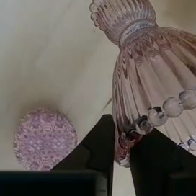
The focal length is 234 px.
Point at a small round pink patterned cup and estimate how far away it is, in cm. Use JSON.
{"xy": [45, 137], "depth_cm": 22.3}
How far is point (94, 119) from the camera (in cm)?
27.9
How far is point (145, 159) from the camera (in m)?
0.073
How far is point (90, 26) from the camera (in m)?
0.257
